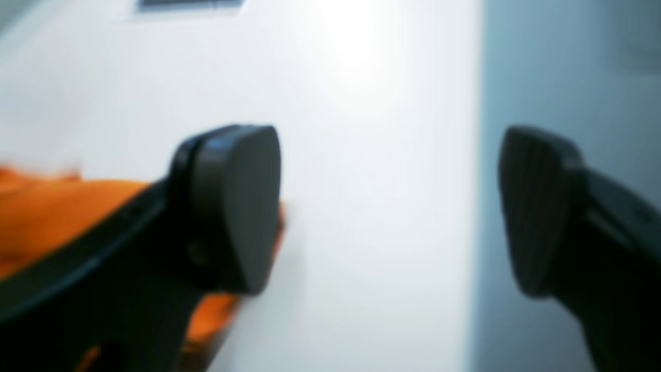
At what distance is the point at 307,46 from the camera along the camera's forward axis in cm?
42.6

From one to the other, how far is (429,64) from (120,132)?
0.31 metres

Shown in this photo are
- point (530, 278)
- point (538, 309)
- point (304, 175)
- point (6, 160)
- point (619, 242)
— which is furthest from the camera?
point (6, 160)

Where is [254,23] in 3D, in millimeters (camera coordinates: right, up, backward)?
(-85, 188, -481)

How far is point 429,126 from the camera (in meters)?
0.32

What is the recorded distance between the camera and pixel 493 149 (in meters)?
0.29

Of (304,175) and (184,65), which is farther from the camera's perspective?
(184,65)

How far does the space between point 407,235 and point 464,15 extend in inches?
9.59

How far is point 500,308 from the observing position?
0.23m

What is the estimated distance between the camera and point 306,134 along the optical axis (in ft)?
1.17

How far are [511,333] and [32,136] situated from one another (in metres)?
0.51

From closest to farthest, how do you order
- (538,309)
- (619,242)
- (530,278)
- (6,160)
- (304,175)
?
1. (619,242)
2. (530,278)
3. (538,309)
4. (304,175)
5. (6,160)

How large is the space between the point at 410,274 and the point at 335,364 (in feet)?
0.23

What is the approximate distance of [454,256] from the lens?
9.95 inches

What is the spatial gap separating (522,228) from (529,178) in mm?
12

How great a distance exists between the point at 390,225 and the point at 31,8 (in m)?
0.71

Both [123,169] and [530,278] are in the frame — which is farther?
[123,169]

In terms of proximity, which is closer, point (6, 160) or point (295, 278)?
point (295, 278)

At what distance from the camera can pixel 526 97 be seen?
1.007 ft

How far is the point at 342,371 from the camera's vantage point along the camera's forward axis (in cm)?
23.7

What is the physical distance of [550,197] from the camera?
7.4cm

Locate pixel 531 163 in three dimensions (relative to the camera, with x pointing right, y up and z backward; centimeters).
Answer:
(4.3, 0.5, -8.1)

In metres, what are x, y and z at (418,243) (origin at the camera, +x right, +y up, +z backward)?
(0.059, -0.038, -0.266)
